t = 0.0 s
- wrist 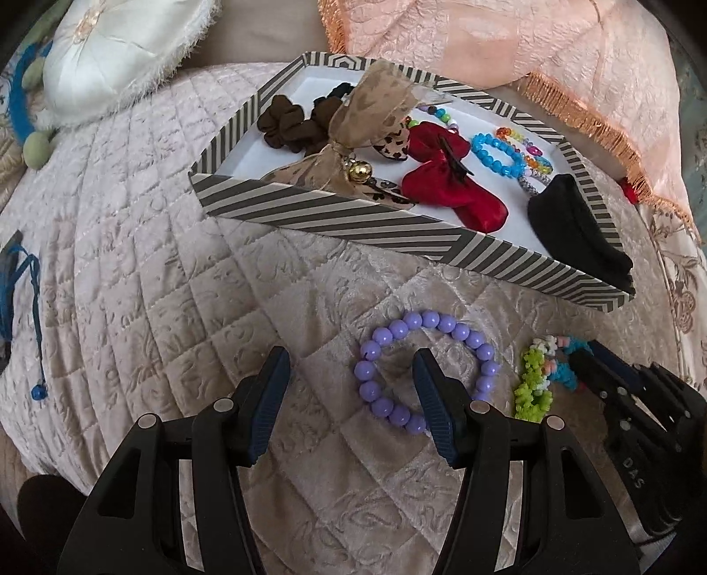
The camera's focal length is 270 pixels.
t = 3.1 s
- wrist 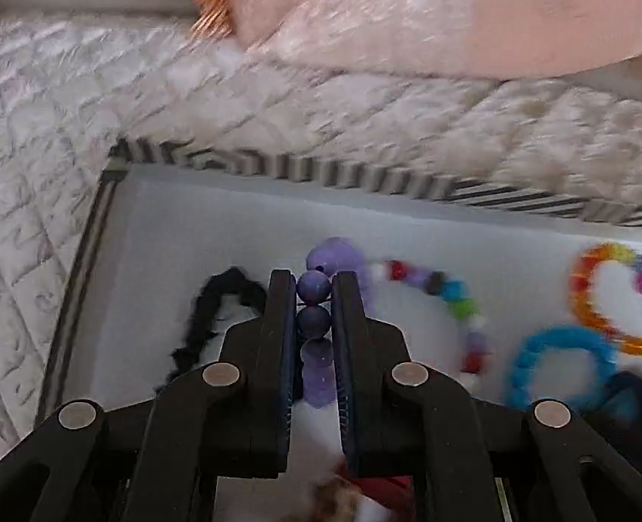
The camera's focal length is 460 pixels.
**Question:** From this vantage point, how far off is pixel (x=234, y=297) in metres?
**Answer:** around 0.188 m

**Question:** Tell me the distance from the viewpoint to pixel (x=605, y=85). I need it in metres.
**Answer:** around 0.260 m

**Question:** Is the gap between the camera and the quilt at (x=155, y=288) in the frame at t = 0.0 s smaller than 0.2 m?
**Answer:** yes

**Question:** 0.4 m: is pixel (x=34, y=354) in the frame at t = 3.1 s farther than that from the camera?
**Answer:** no

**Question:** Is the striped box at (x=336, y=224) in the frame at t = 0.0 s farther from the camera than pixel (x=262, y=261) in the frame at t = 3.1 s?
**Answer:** no

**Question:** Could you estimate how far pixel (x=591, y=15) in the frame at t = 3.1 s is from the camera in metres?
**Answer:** around 0.191 m

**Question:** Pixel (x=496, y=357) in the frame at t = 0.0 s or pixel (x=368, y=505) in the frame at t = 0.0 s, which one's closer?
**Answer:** pixel (x=368, y=505) in the frame at t = 0.0 s

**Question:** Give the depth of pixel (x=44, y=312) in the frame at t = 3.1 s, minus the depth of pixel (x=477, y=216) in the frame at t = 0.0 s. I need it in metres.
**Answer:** 0.031 m

